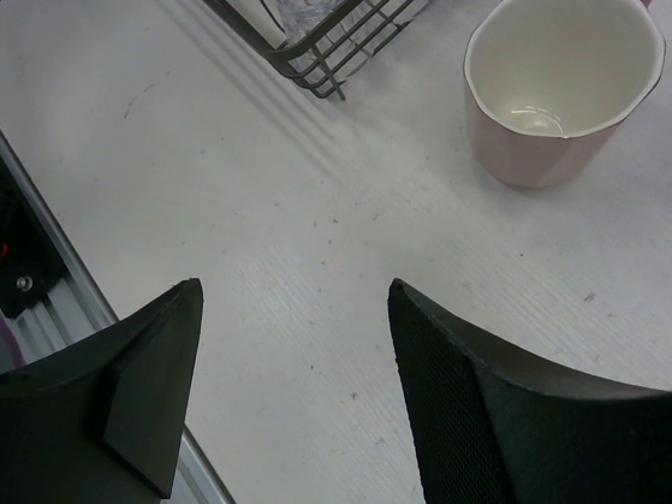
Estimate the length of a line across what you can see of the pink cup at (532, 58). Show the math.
Actual size ≈ 7.9 cm
Edges: (486, 18), (616, 131)
Apparent size = sqrt((616 - 486)^2 + (131 - 18)^2) = 172 px
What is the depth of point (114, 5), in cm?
47.5
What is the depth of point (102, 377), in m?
0.076
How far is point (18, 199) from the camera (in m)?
0.437
